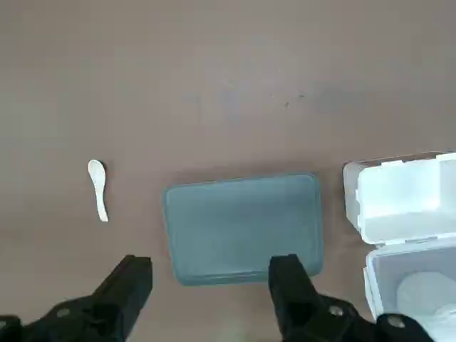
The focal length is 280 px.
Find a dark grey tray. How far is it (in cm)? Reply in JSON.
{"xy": [242, 224], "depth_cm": 62.6}
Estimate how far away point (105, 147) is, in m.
0.62
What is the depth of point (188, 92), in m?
0.59
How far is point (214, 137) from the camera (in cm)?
60.2
